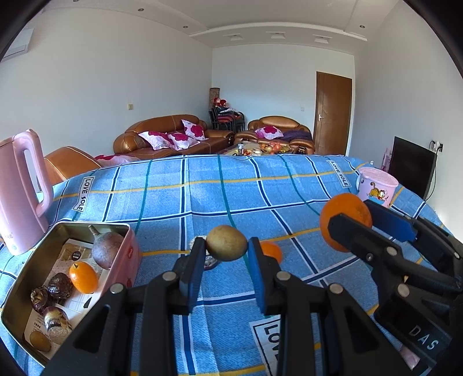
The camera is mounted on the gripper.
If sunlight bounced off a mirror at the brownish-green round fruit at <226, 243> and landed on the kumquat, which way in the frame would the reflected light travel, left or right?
left
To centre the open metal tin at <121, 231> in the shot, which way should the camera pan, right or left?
left
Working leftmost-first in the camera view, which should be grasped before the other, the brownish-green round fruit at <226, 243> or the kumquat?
the kumquat
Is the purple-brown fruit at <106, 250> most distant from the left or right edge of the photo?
right
